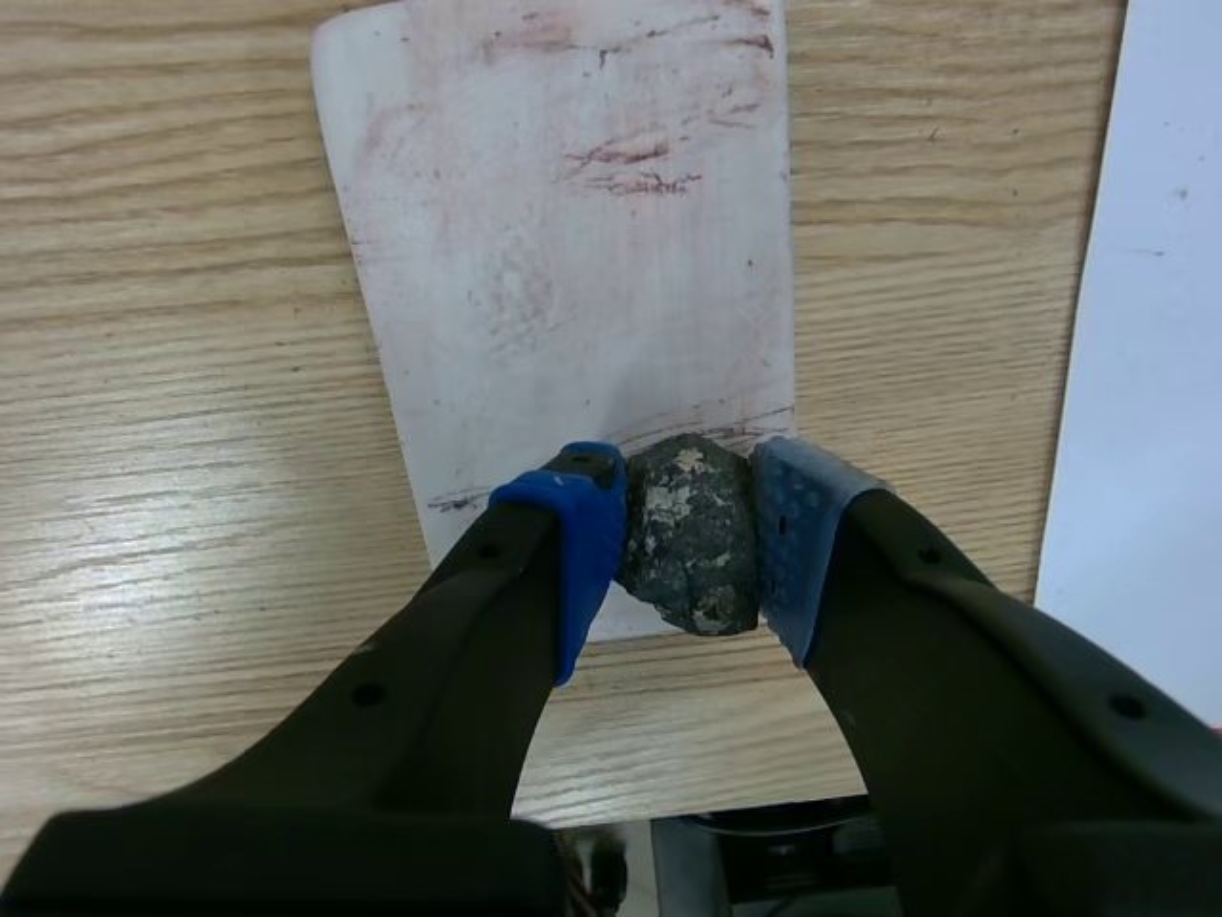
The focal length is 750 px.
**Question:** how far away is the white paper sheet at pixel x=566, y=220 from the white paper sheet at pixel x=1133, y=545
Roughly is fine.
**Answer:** I get 12 centimeters.

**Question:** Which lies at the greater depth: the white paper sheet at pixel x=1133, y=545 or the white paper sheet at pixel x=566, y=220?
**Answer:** The more distant is the white paper sheet at pixel x=1133, y=545.

